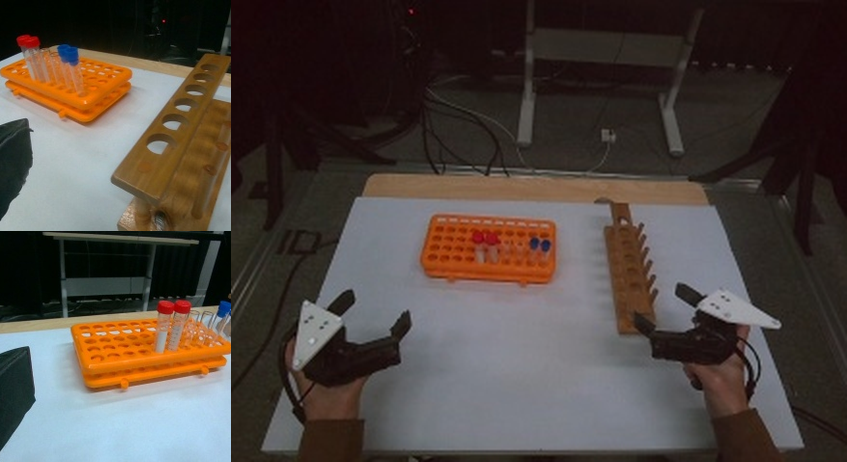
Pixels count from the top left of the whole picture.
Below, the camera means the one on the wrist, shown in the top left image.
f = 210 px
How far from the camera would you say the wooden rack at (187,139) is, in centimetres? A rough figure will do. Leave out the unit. 16
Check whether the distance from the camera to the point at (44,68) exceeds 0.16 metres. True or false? true
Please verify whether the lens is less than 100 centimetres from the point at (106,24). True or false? false
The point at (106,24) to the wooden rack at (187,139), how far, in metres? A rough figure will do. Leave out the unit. 1.55
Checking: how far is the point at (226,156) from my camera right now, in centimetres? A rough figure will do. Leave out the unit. 24
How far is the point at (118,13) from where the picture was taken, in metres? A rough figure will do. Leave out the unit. 1.48
